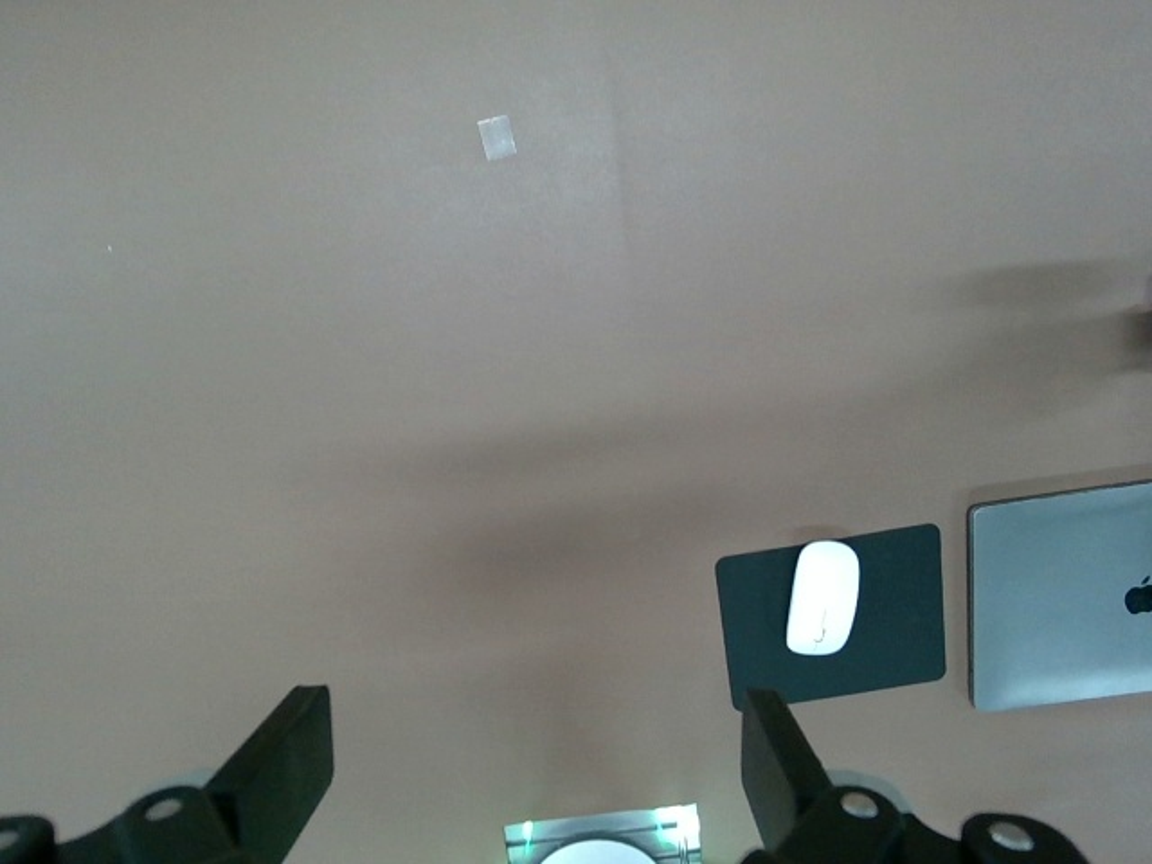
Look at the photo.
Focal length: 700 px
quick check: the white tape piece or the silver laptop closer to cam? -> the white tape piece
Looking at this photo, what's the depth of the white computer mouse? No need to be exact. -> 25 in
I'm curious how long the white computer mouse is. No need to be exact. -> 4 in
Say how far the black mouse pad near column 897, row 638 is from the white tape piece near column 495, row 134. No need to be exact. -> 23 in
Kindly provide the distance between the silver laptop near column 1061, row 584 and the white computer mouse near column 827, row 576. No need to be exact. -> 9 in
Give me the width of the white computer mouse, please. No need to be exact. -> 2 in
